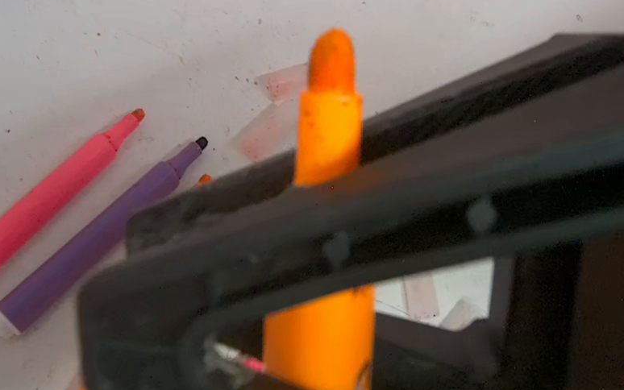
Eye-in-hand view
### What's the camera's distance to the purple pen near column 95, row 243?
About 24.8 cm.

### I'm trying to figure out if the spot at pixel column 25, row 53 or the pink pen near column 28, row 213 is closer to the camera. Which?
The pink pen near column 28, row 213.

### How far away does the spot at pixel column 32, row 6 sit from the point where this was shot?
About 29.6 cm.

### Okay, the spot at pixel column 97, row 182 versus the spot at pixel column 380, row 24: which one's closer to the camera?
The spot at pixel column 97, row 182.

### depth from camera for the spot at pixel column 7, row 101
About 27.2 cm.

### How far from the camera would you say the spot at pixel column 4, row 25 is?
About 28.7 cm.

